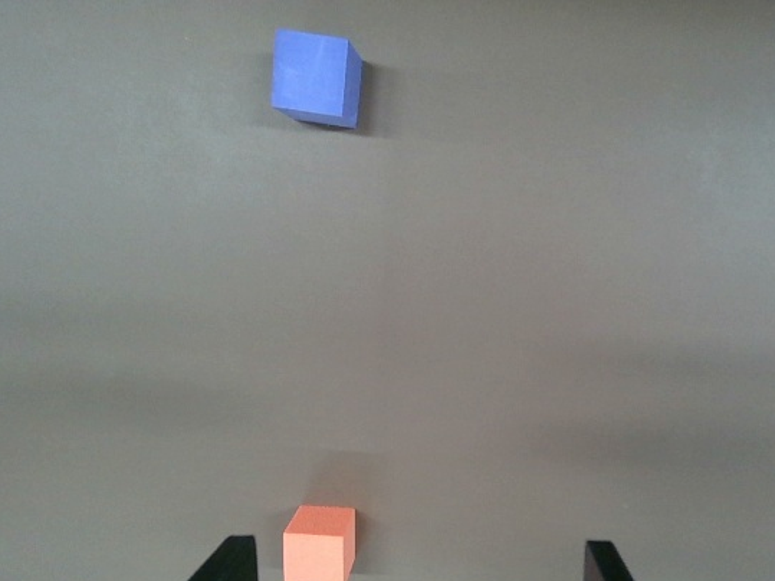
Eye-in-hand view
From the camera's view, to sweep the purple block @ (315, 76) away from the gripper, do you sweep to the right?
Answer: no
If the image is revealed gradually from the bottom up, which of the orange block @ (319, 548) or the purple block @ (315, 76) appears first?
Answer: the orange block
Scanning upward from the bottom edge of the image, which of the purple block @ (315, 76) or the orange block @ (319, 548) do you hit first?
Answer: the orange block
